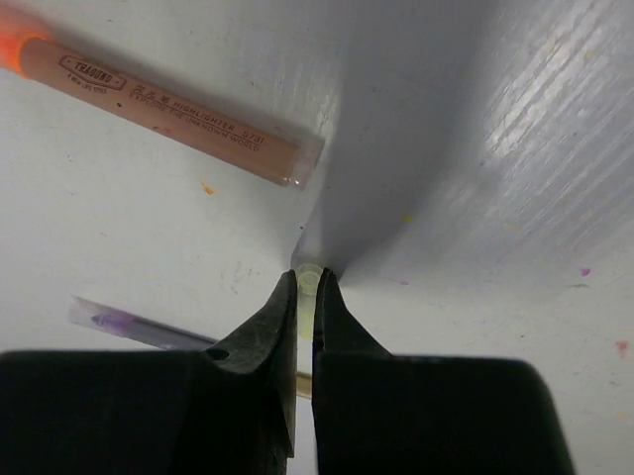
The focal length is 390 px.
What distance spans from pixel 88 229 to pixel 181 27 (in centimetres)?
11.8

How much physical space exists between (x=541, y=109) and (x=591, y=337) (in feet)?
0.30

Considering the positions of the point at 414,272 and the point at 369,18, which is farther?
the point at 414,272

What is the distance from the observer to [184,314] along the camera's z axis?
21.1 centimetres

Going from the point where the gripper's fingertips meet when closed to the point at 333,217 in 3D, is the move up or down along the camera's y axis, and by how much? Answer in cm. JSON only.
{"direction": "up", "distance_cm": 2.4}

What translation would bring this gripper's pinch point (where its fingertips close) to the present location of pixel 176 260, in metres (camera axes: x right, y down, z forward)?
(-0.060, -0.007, 0.022)

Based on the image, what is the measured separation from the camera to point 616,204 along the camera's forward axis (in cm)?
9.4

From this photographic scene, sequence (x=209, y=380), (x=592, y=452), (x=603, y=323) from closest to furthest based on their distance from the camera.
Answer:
(x=209, y=380) < (x=603, y=323) < (x=592, y=452)

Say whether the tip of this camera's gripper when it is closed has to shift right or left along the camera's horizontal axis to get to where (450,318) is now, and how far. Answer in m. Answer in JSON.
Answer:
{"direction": "right", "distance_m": 0.053}

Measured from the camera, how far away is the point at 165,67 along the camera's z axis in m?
0.10

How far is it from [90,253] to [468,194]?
176 millimetres

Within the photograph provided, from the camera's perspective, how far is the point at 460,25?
75 mm

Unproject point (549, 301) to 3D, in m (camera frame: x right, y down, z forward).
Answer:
(0.073, 0.021, 0.125)

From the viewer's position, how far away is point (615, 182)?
9.0 cm

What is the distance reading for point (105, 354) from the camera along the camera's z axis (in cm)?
3.5

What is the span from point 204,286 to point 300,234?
71 millimetres

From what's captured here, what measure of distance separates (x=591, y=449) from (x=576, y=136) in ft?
0.62

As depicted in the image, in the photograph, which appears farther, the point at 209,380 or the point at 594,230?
the point at 594,230

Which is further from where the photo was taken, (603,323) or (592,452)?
(592,452)

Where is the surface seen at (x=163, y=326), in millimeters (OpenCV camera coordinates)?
(-96, 54, 231)

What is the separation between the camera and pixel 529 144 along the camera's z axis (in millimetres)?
89

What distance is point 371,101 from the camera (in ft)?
0.30

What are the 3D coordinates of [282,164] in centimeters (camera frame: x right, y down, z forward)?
(-1.1, -1.9, 10.3)

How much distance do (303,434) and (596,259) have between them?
9.5 centimetres

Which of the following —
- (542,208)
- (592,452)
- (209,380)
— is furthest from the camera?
(592,452)

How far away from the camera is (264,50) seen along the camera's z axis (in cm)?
9.0

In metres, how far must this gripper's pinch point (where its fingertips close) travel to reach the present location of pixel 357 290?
0.02
